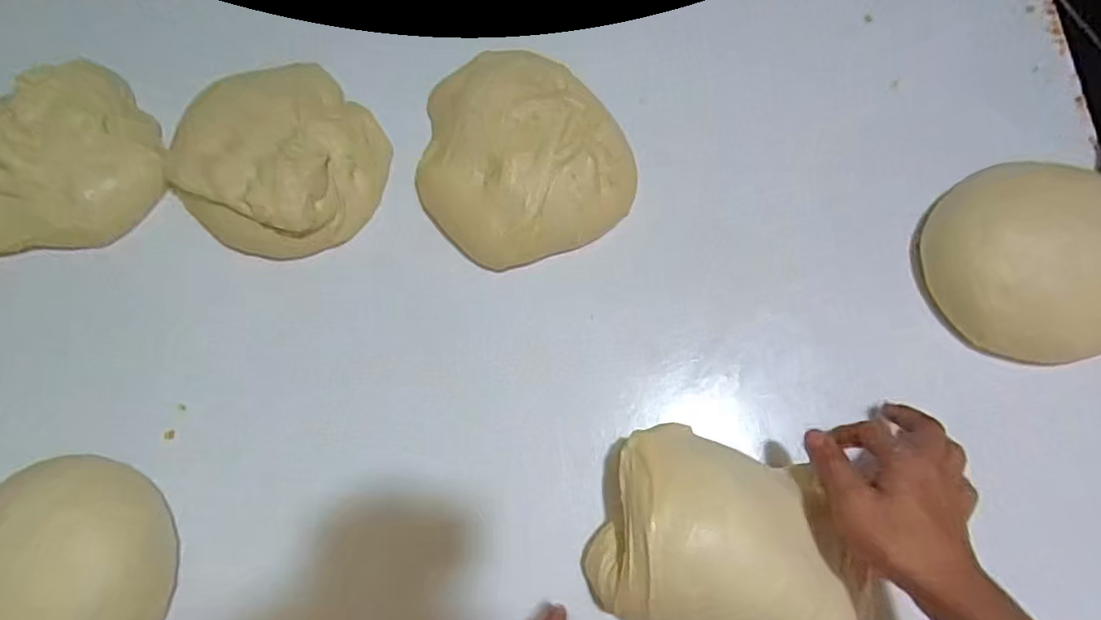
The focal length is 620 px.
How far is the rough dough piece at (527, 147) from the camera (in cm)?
58.6
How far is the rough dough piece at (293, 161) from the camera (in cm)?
59.2
